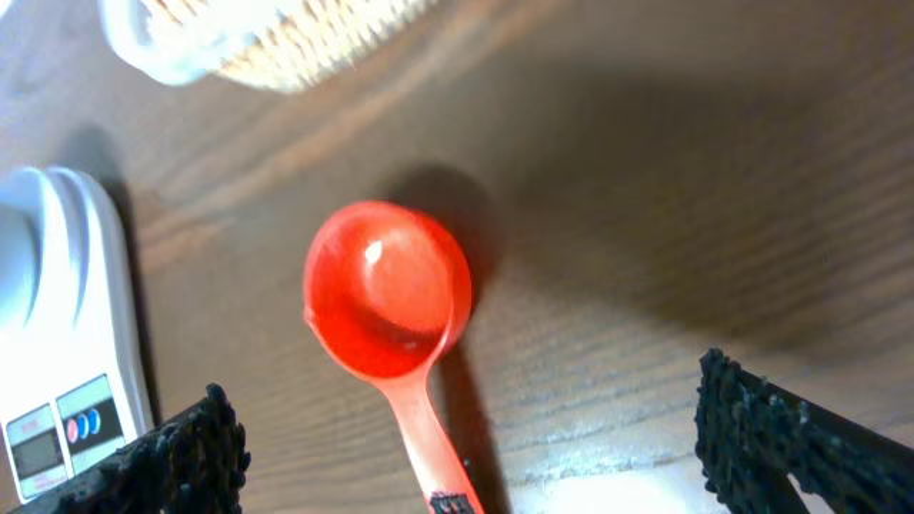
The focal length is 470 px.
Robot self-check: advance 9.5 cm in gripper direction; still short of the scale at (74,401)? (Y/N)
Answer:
Y
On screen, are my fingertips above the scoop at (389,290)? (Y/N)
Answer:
N.
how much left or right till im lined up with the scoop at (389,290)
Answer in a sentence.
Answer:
The horizontal offset in the image from the tool tip to the scoop at (389,290) is 2.7 cm left.
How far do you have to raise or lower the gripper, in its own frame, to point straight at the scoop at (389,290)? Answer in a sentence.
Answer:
The up/down offset of the scoop at (389,290) from the tool axis, in the gripper frame, is 2.3 cm down.
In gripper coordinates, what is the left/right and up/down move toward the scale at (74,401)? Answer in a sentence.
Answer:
Aligning the claw with the scale at (74,401) in the end effector's frame takes 23.6 cm left and 13.1 cm down.
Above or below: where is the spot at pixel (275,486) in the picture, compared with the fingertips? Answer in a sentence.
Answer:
In the picture, the spot at pixel (275,486) is below the fingertips.
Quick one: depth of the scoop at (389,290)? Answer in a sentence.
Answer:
The range from the camera to the scoop at (389,290) is 19.5 cm.
